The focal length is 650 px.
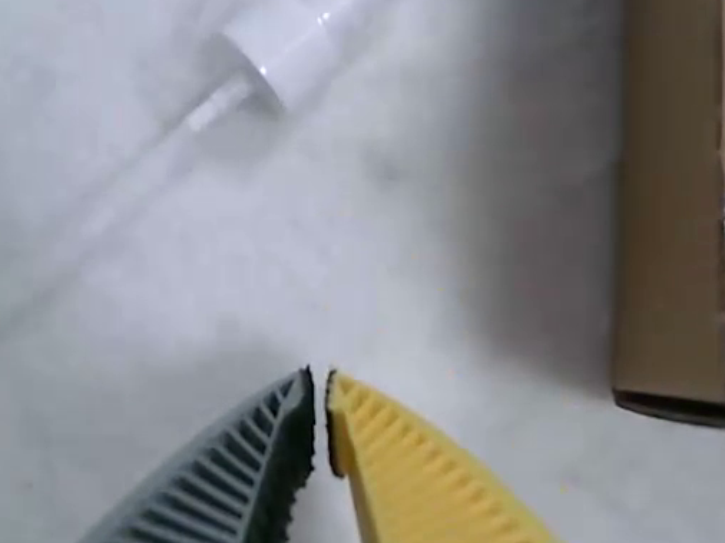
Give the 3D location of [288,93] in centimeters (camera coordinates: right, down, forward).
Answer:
(-1.8, -4.3, 15.5)

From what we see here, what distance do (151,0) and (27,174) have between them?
0.05 m

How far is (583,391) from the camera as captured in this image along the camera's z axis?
0.14 meters

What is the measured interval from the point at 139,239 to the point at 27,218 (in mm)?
28

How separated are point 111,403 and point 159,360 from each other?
0.01m

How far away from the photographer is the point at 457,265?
0.15 m

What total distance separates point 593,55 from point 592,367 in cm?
7.3

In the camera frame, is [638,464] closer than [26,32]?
Yes

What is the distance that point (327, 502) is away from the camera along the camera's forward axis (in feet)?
0.46

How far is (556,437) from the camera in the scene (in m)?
0.14

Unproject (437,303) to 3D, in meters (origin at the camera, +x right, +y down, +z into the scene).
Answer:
(0.017, 0.007, 0.147)

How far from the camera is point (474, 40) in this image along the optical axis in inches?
6.15

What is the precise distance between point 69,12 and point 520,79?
114 mm

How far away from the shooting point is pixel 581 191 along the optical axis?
0.490ft

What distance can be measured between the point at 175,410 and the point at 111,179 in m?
0.06

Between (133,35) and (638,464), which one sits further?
(133,35)

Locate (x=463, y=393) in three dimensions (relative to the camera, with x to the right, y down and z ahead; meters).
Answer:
(0.022, 0.027, 0.144)

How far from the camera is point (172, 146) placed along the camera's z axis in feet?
0.51

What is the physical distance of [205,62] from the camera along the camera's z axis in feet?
0.52

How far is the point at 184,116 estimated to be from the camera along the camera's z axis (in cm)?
15.7
